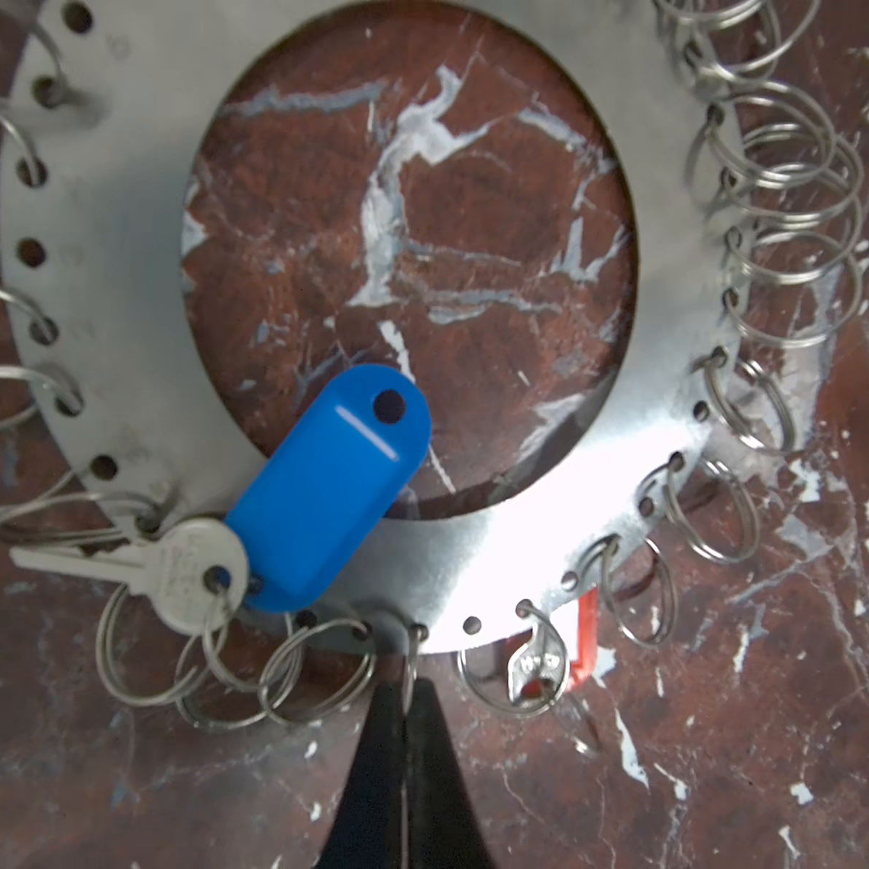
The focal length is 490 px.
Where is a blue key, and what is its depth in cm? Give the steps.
Location: (352, 454)
Endpoints: (259, 577), (408, 378)
Size in the image = sqrt((408 - 259)**2 + (577 - 378)**2) = 249 px
Real size ~ 4.3 cm
Depth = focal length * real size / size in the image = 490 * 4.3 / 249 = 8.5 cm
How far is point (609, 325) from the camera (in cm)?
10.3
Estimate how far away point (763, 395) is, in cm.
11.3
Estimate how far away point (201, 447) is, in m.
0.089
